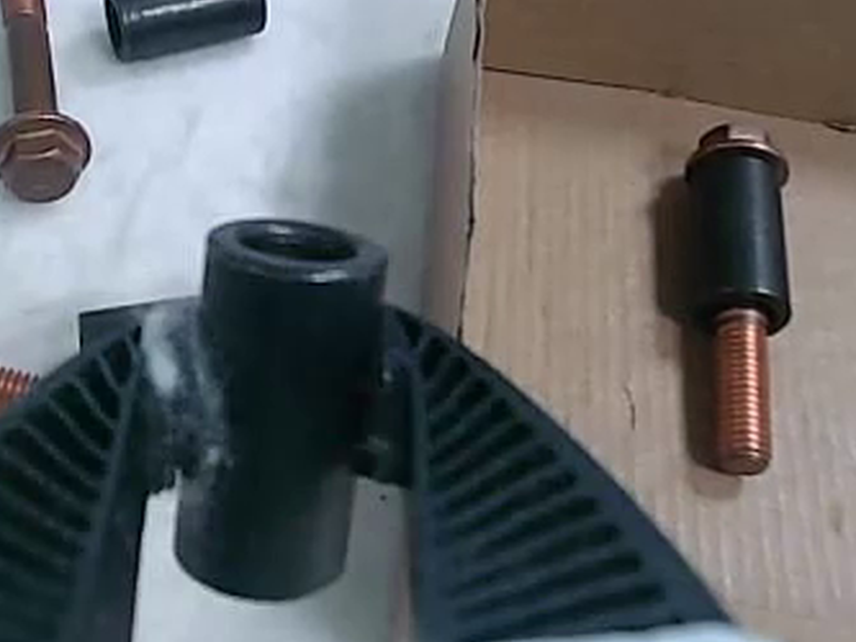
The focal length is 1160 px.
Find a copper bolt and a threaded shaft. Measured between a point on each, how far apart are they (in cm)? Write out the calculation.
Copper bolt: pixel (39, 147), depth ≈ 23.1 cm
Threaded shaft: pixel (744, 442), depth ≈ 21.3 cm
Difference in the image plane ≈ 14.4 cm
Depth difference = 23.1 - 21.3 = 1.8 cm
Straight-line distance = √(difference in the image plane² + depth difference²) = √(14.4² + 1.8²) = 14.5 cm
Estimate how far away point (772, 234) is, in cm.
23.7
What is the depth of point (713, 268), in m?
0.235
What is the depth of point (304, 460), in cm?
11.8
